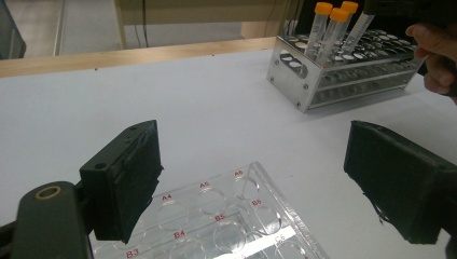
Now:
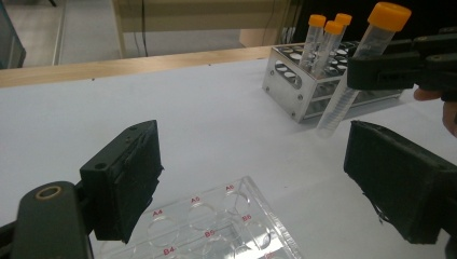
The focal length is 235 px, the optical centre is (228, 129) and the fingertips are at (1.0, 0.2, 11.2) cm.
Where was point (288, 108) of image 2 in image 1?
[293, 98]
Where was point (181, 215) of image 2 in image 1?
[190, 200]
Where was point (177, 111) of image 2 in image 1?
[181, 101]
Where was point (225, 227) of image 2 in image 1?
[234, 214]
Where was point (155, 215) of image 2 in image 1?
[165, 199]
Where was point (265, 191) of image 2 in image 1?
[274, 177]
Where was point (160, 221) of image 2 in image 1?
[169, 205]
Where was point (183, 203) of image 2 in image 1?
[192, 188]
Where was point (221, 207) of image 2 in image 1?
[230, 192]
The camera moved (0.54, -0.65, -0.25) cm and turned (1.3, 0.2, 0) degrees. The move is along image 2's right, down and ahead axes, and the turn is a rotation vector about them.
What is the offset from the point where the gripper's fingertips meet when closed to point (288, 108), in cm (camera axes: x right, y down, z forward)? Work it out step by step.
Same point in image 1: (293, 98)
Lens distortion: small
With the camera's turn undone = (293, 98) rotated by (-1.3, -0.2, 0) degrees = (292, 103)
Shift in y = 103 - 108 = -5 px, too small to triangulate
Depth by eye: about 35.3 cm
Right of the camera = (x - centre x) * depth / focal length = (288 - 228) * 35.3 / 235 = 9.0 cm
Down from the camera = (y - centre y) * depth / focal length = (108 - 129) * 35.3 / 235 = -3.2 cm
From the fingertips = (right, down, depth) - fingertips = (9.0, -3.2, 35.3) - (1.0, 0.2, 11.2) = (8.0, -3.4, 24.1) cm
If I closed now, would that point be between the fingertips? no
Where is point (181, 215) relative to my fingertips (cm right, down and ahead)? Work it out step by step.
Same point in image 1: (190, 200)
Lens distortion: small
With the camera's turn undone = (190, 200) rotated by (-1.3, -0.2, 0) degrees = (189, 206)
Shift in y = 206 - 215 = -9 px, too small to triangulate
Depth by eye: about 14.2 cm
Right of the camera = (x - centre x) * depth / focal length = (181 - 228) * 14.2 / 235 = -2.8 cm
Down from the camera = (y - centre y) * depth / focal length = (215 - 129) * 14.2 / 235 = 5.2 cm
From the fingertips = (right, down, depth) - fingertips = (-2.8, 5.2, 14.2) - (1.0, 0.2, 11.2) = (-3.8, 5.0, 3.0) cm
If I closed now, would that point be between the fingertips? no
